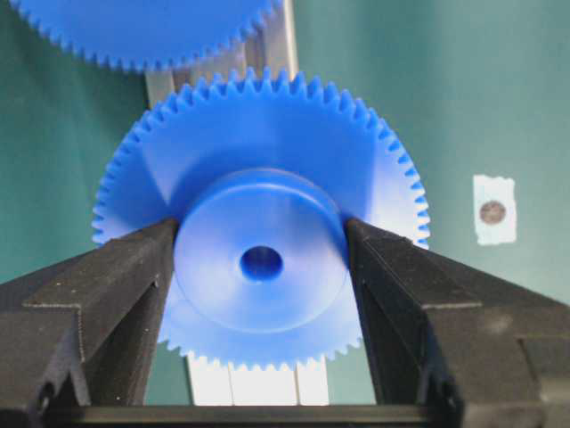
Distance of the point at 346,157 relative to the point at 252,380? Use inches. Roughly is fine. 5 inches.
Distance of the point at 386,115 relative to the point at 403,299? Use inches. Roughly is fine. 6 inches.
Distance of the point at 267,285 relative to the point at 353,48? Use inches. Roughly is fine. 5 inches.
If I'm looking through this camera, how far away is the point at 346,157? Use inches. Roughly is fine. 6 inches.
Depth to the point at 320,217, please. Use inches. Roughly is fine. 6 inches.
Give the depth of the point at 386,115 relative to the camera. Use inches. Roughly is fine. 9 inches.
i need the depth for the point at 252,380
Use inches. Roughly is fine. 10 inches.
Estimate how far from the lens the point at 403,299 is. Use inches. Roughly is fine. 4 inches.
